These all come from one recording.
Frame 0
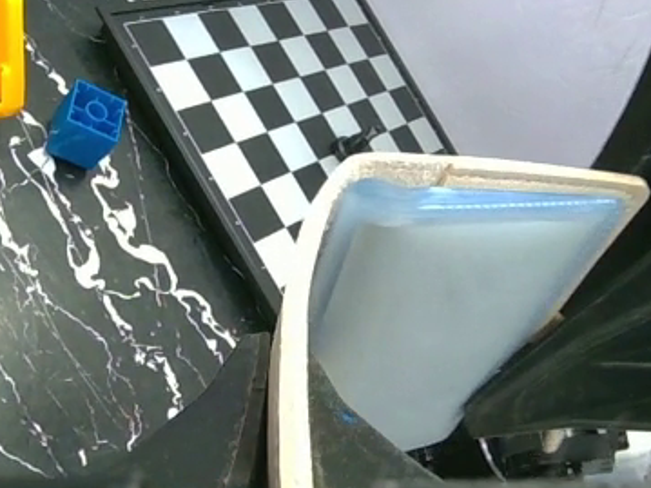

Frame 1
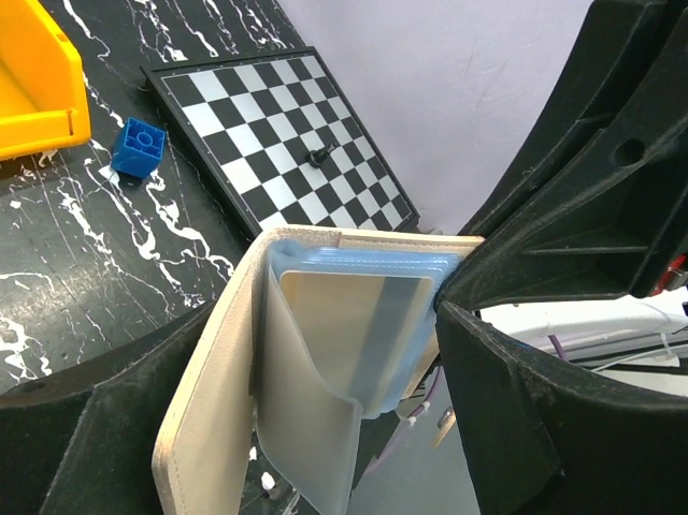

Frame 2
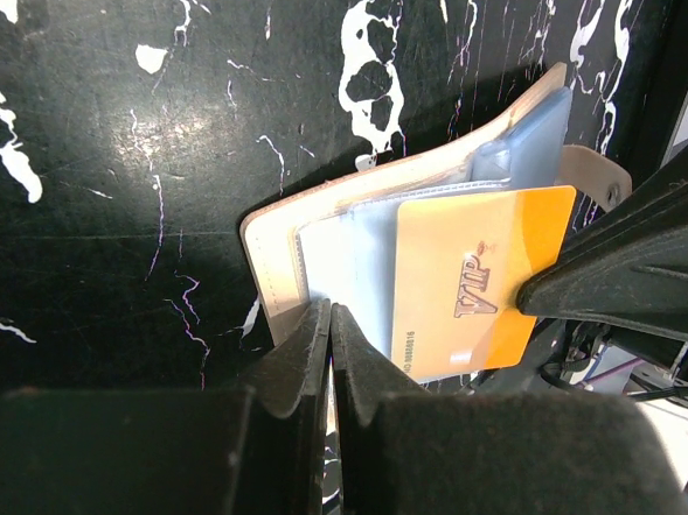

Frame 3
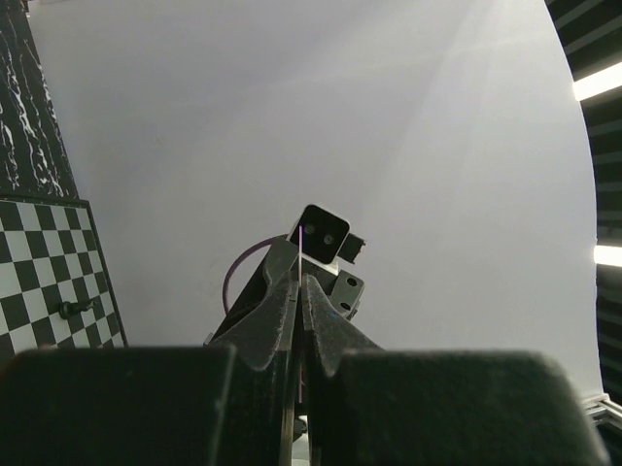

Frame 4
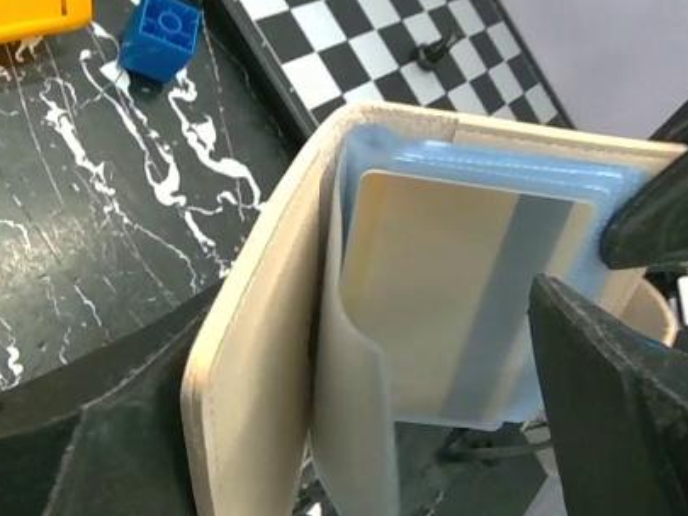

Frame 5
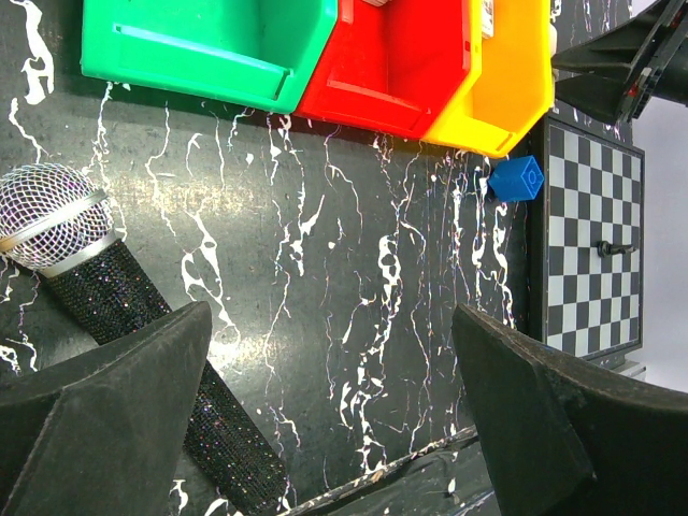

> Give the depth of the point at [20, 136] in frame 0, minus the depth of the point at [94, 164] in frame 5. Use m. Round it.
0.19
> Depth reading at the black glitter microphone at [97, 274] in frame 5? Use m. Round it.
0.20
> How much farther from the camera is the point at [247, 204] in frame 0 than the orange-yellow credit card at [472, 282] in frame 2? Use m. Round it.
0.35
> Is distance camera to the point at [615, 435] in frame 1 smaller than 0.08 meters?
Yes.
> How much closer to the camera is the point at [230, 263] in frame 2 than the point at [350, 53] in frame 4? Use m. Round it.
0.37
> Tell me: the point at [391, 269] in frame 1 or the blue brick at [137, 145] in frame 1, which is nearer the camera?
point at [391, 269] in frame 1
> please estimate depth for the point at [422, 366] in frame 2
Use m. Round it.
0.18
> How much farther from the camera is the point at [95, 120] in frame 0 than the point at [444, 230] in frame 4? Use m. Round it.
0.26
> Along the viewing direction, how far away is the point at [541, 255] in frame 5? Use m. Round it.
0.49
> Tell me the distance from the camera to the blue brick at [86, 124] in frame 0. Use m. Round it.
0.42
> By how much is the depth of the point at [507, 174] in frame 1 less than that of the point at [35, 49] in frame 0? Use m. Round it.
0.30
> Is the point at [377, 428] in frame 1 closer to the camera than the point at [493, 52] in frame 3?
Yes.
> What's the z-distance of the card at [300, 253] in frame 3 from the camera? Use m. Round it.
0.29
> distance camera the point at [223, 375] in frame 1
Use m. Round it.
0.10
